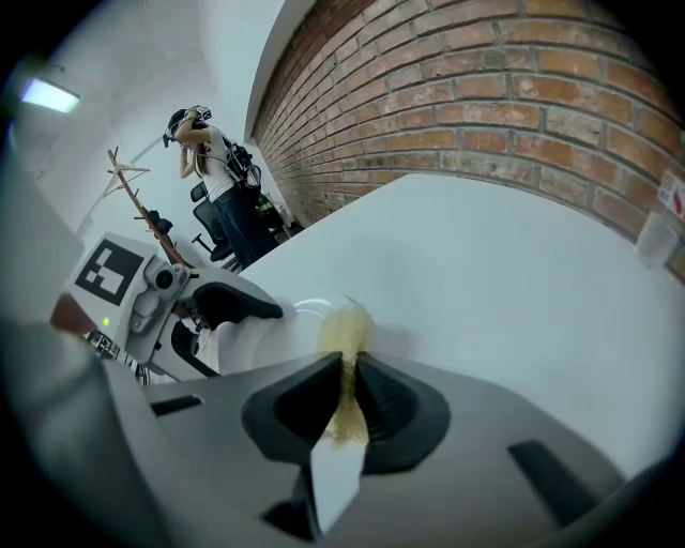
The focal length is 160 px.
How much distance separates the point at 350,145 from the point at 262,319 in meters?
0.71

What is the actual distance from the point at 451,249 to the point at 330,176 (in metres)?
0.87

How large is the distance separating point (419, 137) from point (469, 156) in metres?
0.15

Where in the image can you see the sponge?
[345,334]

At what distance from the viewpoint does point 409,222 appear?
24.9cm

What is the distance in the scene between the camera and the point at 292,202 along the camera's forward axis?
188.0 cm

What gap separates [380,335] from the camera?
13.7 centimetres

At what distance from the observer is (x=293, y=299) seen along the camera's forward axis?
0.660 feet

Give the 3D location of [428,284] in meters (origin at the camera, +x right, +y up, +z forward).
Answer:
(0.084, -0.011, 0.158)

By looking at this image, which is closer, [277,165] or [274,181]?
[277,165]

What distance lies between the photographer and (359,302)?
0.17 meters

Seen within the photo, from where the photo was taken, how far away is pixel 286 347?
154 millimetres

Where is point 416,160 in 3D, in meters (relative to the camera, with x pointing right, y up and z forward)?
(0.206, 0.338, 0.402)

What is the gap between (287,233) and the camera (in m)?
2.17

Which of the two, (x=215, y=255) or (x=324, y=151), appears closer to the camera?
(x=324, y=151)

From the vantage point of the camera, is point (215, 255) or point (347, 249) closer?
point (347, 249)

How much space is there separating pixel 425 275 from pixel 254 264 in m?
0.31

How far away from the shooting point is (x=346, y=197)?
33.66 inches
